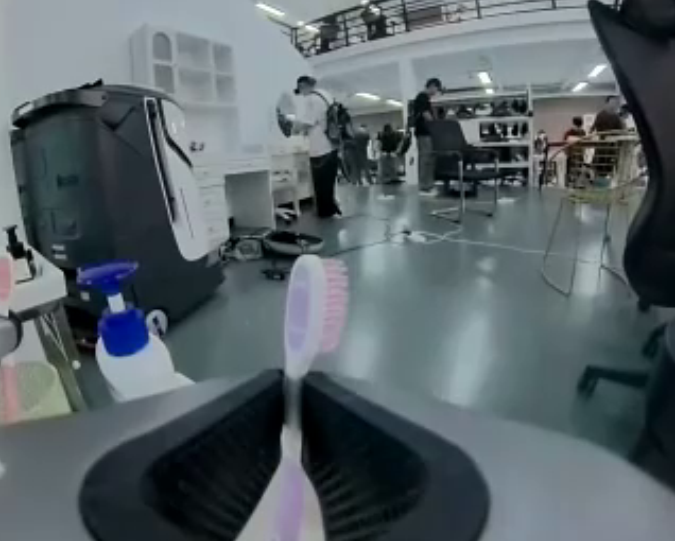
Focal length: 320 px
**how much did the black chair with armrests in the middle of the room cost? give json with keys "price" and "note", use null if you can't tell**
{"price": null, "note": "can't tell the price from the photo"}

**How far away from the viewer does the blue-topped pump bottle located at (117, 344) sit? Roughly is fine. Tell me briefly.**
About 17 cm.

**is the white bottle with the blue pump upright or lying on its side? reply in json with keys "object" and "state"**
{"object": "white bottle with blue pump", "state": "upright"}

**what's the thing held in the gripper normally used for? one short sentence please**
it's used for brushing teeth.

